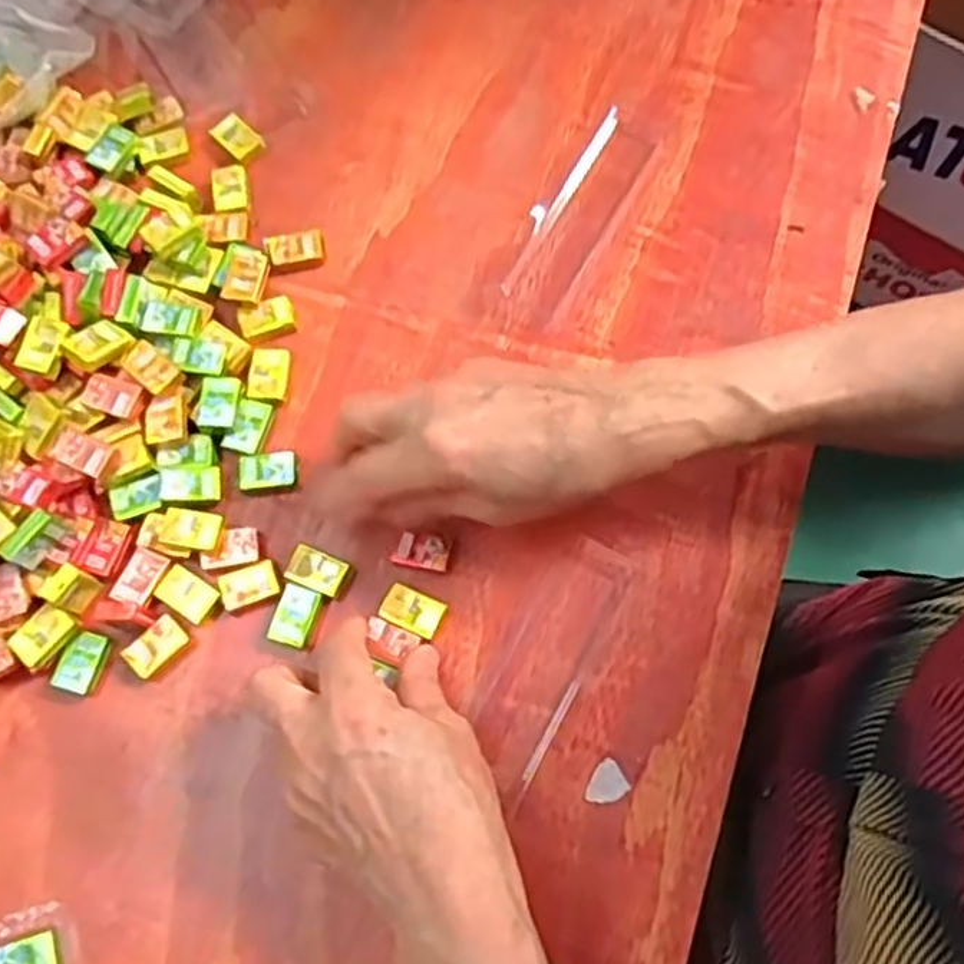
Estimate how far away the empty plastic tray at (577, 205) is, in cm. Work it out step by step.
Opposite edges: (635, 125), (509, 320)
Physical span ≈ 11.7 cm
Apparent span = √((635 − 509)² + (320 − 125)²) = 232 px
Focal length ≈ 910 px
Distance = focal length × physical span / apparent span = 910 × 11.7 / 232 = 45.9 cm
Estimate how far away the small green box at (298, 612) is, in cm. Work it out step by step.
Opposite edges: (307, 587), (282, 647)
Physical span ≈ 2.8 cm
Apparent span = √((307 − 282)² + (647 − 587)²) = 65 px
Distance = focal length × physical span / apparent span = 910 × 2.8 / 65 = 39.2 cm
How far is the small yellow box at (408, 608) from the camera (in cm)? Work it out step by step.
Opposite edges: (383, 597), (440, 625)
Physical span ≈ 2.8 cm
Apparent span = √((440 − 383)² + (625 − 597)²) = 64 px
Distance = focal length × physical span / apparent span = 910 × 2.8 / 64 = 39.8 cm
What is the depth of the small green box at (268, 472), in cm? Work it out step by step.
Opposite edges: (236, 472), (298, 472)
Physical span ≈ 2.8 cm
Apparent span = 298 − 236 = 62 px
Distance = focal length × physical span / apparent span = 910 × 2.8 / 62 = 41.1 cm
